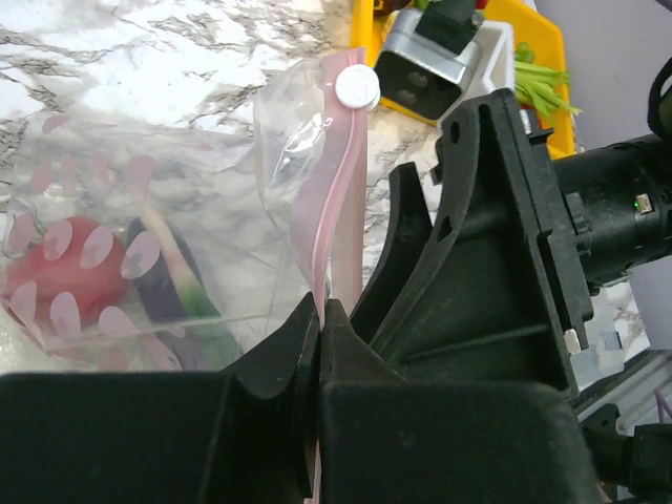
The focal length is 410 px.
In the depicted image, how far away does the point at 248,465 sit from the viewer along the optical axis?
0.153 feet

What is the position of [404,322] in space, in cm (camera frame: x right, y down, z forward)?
(2.2, 2.2, 13.6)

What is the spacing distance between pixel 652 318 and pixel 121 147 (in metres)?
0.86

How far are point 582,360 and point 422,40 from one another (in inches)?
21.07

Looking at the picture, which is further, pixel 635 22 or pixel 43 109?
pixel 635 22

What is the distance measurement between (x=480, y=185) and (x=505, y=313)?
44 mm

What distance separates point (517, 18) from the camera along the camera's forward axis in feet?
2.10

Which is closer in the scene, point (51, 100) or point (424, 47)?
point (424, 47)

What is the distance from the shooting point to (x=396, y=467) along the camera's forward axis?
0.03 m

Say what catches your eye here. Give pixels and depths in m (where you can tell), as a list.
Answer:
- bag [156, 209]: 0.344 m
- pink zipper strip [336, 209]
- red ball-like vegetable [63, 279]: 0.299 m

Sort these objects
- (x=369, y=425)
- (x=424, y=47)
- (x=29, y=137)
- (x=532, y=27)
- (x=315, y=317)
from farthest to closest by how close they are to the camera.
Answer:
(x=532, y=27), (x=29, y=137), (x=424, y=47), (x=315, y=317), (x=369, y=425)

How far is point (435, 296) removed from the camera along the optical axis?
0.14 meters

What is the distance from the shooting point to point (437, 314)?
0.14 metres

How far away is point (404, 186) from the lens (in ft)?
0.68

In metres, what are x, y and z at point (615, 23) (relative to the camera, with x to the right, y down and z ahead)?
(0.475, -0.401, 0.698)

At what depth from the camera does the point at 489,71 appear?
16.7 cm

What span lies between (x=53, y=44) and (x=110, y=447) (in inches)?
17.54

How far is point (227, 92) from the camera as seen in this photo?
425mm
